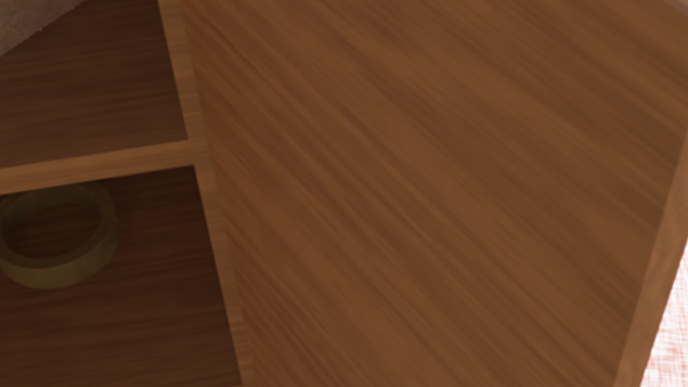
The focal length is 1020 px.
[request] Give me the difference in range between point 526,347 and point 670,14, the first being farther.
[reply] ~12.0 centimeters
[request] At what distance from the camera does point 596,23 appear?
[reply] ~22.4 centimeters
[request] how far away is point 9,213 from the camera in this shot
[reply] ~77.8 centimeters
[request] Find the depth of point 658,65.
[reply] ~21.4 centimeters
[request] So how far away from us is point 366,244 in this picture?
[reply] ~39.9 centimeters
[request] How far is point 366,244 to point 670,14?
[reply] ~21.0 centimeters
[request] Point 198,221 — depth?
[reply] ~79.0 centimeters
